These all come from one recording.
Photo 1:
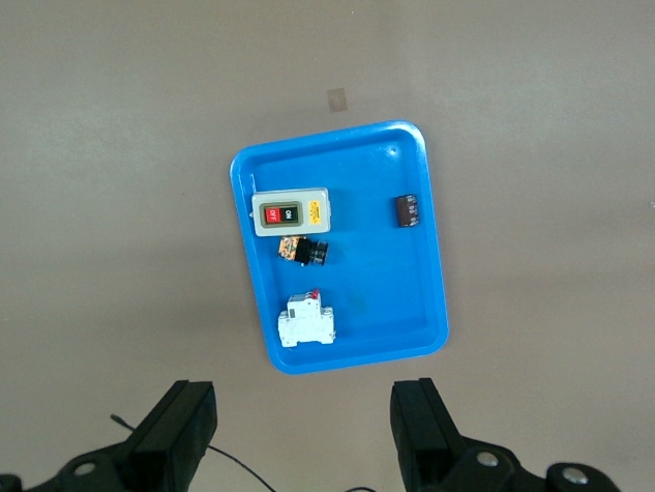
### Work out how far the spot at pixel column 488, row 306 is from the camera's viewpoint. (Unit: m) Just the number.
0.594

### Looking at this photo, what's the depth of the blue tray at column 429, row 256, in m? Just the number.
0.555

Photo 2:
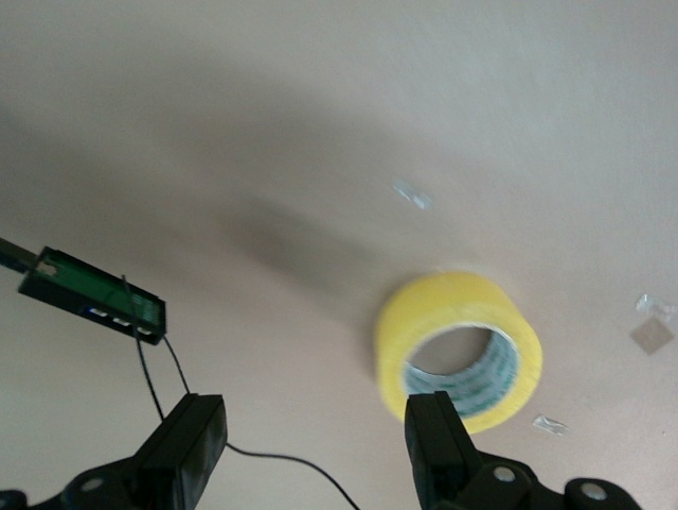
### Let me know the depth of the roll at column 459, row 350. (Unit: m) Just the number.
0.326

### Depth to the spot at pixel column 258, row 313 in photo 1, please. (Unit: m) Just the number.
0.607

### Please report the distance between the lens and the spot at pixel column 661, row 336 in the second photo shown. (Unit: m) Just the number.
0.319

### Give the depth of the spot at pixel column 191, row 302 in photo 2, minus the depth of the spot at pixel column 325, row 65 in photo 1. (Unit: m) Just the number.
-0.225

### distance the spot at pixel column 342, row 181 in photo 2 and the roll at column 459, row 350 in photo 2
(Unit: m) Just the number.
0.163

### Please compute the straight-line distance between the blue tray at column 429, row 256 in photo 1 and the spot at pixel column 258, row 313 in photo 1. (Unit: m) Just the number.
0.267

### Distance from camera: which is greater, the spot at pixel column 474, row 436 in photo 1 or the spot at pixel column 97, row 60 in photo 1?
spot at pixel column 474, row 436 in photo 1

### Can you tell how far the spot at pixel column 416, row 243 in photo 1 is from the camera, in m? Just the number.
0.578

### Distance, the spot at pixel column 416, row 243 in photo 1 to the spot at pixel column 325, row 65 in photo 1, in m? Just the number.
0.275

